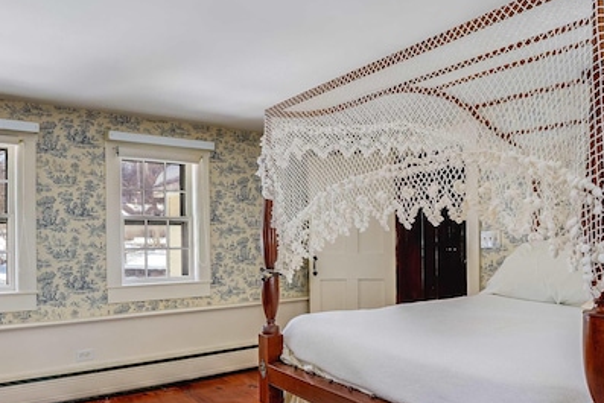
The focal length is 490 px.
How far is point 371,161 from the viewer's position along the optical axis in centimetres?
187

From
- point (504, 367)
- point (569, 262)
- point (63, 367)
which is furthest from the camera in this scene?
point (63, 367)

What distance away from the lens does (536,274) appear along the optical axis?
2788 millimetres

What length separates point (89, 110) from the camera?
12.6 ft

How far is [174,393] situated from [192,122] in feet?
7.49

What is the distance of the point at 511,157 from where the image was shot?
1.36 metres

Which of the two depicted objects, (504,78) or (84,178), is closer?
(504,78)

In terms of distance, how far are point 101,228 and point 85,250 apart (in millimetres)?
203

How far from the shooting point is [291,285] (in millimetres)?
4968

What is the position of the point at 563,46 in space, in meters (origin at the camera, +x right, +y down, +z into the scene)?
(0.74, -0.43, 1.44)

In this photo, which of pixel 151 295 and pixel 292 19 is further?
pixel 151 295

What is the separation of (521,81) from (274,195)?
43.1 inches

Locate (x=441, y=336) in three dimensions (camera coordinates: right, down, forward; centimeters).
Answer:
(51, 50, 180)

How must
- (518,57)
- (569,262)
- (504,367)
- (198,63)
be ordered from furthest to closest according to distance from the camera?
(198,63), (518,57), (504,367), (569,262)

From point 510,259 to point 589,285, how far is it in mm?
2099

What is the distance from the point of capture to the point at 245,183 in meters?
4.62

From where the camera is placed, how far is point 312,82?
10.7 ft

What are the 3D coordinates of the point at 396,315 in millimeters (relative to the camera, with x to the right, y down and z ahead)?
(428, 524, 2222)

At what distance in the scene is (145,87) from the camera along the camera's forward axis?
3.31 metres

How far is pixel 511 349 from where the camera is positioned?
158cm

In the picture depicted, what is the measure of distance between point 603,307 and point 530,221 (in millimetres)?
251

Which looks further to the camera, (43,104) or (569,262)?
(43,104)

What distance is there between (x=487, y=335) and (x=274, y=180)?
42.8 inches
